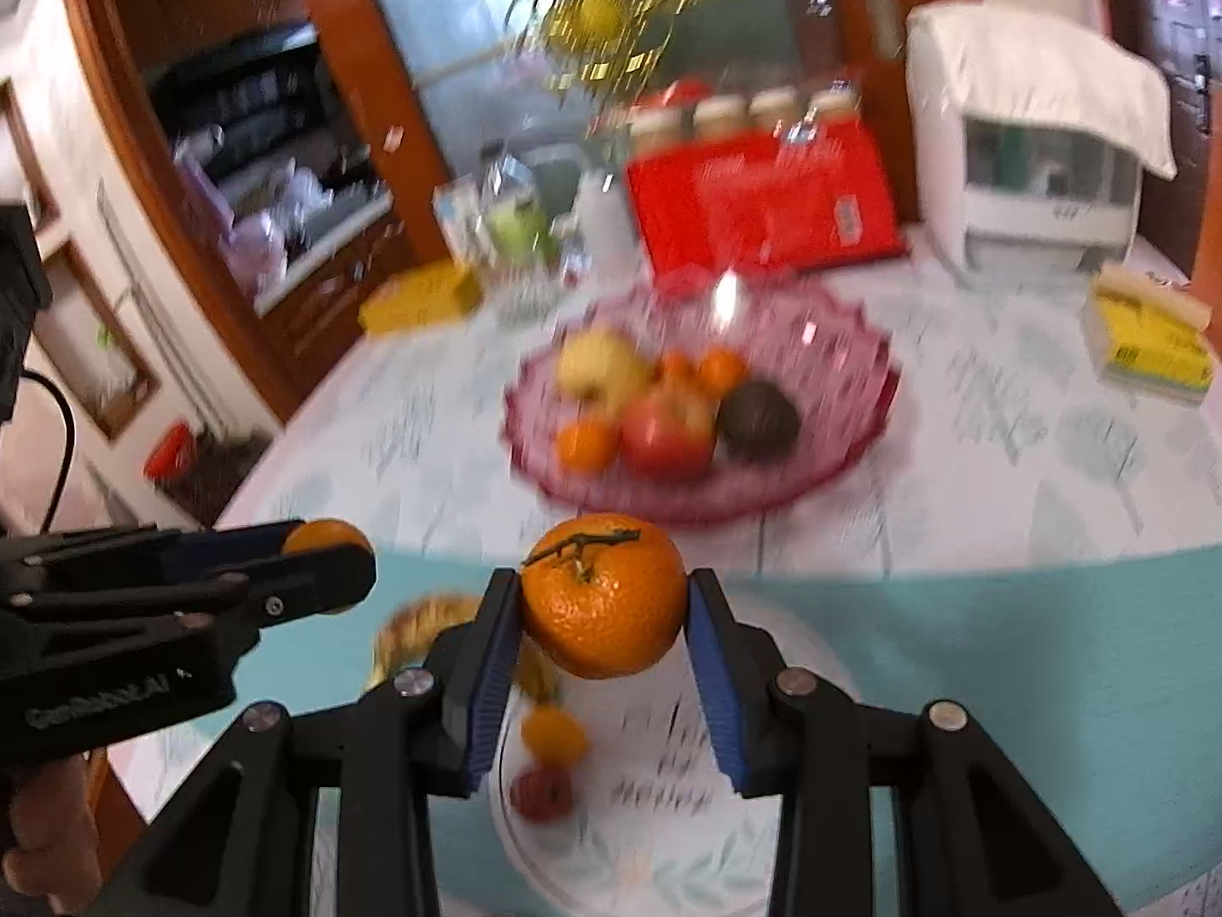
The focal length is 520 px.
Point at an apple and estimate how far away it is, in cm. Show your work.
Position in the image: (669, 426)
Edge pixels: (667, 383), (667, 481)
Apparent span = 481 − 383 = 98 px
Real span ≈ 6.6 cm
Depth = focal length × real span ÷ apparent span = 520 × 6.6 ÷ 98 = 35.0 cm
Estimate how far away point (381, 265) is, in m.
1.69
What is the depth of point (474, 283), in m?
0.69
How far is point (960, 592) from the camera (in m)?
0.25
